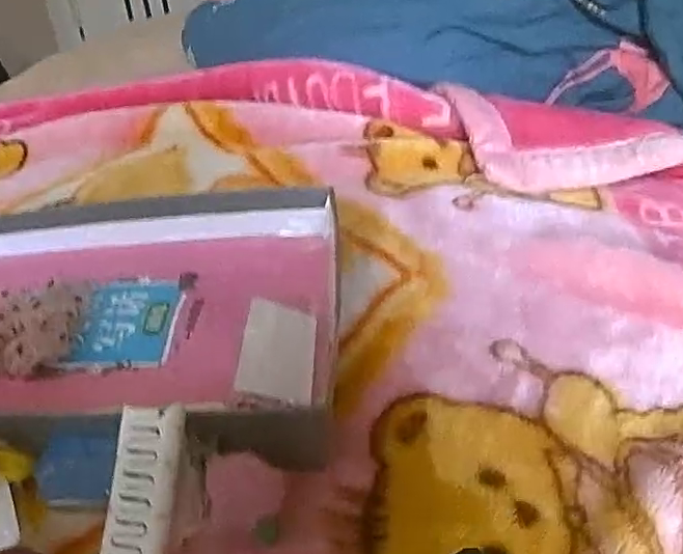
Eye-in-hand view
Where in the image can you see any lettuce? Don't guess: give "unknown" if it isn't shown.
unknown
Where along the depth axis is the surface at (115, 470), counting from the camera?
24 cm.
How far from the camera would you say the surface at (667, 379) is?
The surface at (667, 379) sits about 32 cm away.
